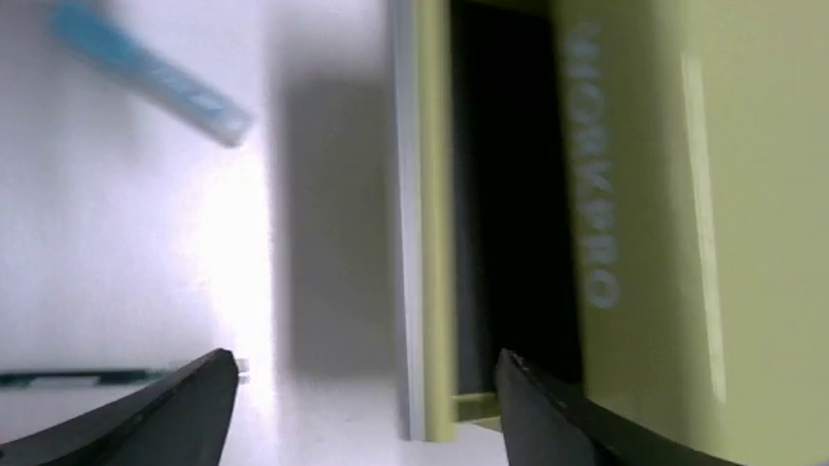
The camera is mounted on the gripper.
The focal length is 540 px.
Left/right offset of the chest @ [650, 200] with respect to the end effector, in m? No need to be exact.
0.11 metres right
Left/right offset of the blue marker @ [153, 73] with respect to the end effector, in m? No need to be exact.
0.13 metres left
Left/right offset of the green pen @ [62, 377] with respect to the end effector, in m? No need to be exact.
0.17 metres left
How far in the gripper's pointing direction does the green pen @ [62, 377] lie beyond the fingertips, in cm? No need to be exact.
7 centimetres
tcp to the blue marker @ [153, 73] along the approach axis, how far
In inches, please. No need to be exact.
9 inches
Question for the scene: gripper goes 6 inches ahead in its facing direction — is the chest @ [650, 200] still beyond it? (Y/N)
N
